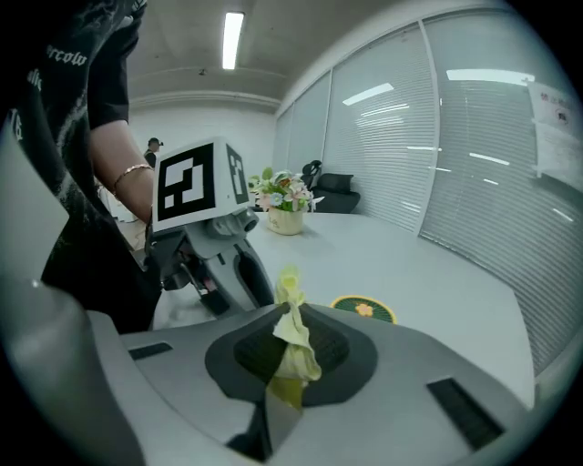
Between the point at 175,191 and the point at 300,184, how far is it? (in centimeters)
about 35.9 cm

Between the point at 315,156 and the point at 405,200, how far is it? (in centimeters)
about 120.5 cm

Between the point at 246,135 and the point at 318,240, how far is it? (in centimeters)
about 371.0 cm

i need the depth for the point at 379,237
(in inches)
about 20.9 in

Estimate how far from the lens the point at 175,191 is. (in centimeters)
about 7.2 cm

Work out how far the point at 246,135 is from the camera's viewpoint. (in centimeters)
about 288.0 cm

